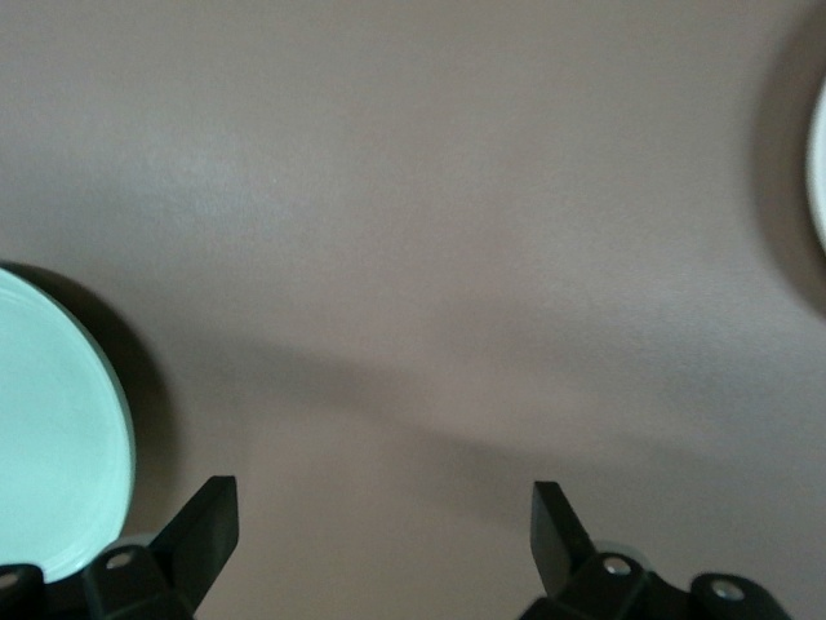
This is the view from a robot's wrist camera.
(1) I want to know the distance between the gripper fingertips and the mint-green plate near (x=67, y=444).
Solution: That's about 203 mm.
